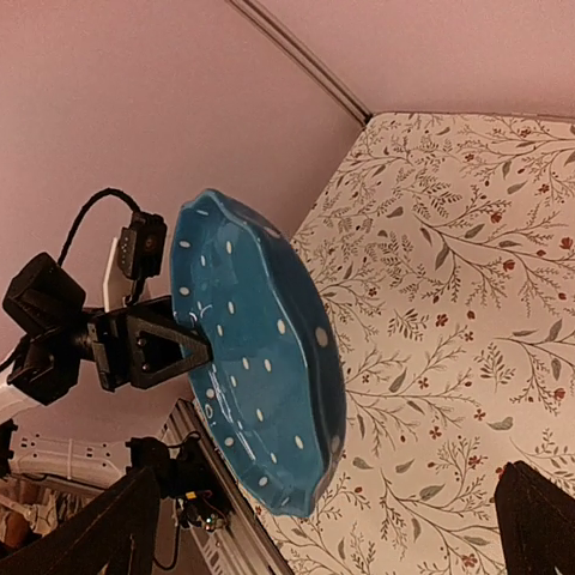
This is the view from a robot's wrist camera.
Q1. How far to go forward till I'm level with the blue plate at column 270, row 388? (Unit: meters) Tell me briefly.
A1. 0.134 metres more.

Q2. How much do the fingers need to go left or right to get in line with the blue plate? (Unit: meters) Tell me briefly.
A2. Best guess: 0.033 metres left.

